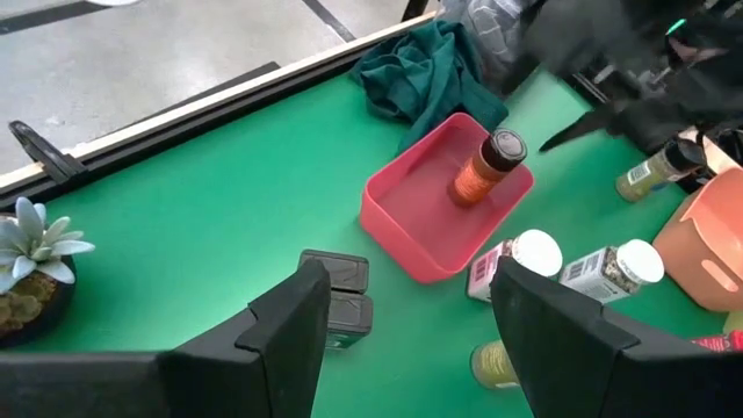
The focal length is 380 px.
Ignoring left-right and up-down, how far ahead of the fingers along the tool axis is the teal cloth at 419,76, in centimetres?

40.6 cm

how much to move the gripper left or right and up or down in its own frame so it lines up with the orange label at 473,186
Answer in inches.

right by 4.0 in, down by 2.6 in

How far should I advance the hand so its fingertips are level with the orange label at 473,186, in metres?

0.326 m

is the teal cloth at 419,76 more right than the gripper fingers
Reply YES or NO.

YES

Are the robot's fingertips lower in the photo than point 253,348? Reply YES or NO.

NO

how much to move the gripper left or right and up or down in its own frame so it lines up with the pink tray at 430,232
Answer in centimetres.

right by 5.4 cm, down by 12.0 cm

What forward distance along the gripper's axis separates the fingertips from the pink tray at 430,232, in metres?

0.316 m

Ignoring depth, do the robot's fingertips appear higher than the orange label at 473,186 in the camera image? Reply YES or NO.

NO

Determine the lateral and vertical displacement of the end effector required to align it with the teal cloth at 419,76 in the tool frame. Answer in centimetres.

right by 4.4 cm, up by 5.6 cm

